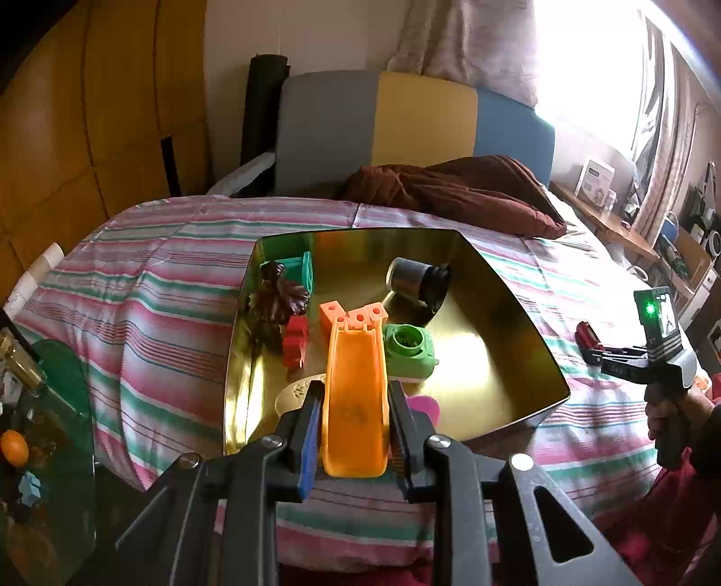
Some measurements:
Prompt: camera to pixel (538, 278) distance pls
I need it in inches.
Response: 15.8 inches

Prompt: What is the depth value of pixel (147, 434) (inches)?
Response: 7.3 inches

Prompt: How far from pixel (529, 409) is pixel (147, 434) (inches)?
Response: 14.5 inches

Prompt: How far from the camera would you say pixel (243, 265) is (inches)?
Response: 14.6 inches

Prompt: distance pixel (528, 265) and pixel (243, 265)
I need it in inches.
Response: 18.8 inches

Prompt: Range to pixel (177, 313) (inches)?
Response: 11.8 inches

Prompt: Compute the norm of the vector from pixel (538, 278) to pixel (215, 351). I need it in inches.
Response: 19.5 inches

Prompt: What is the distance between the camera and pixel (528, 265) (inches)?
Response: 16.8 inches

